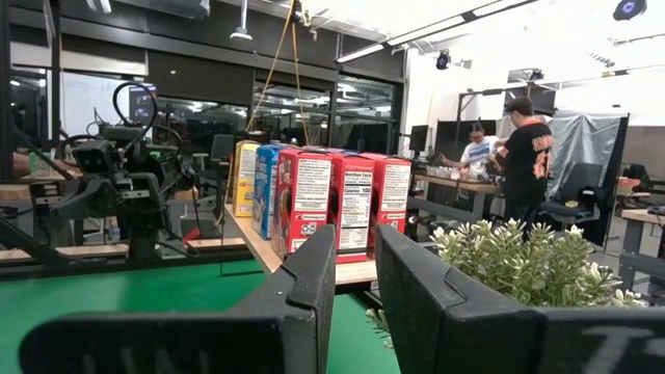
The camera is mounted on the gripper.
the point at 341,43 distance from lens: 5.044 m.
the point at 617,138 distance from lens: 3.256 m.
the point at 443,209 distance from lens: 3.579 m.
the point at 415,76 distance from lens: 5.223 m.
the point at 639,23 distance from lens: 3.590 m.
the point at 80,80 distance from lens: 2.417 m.
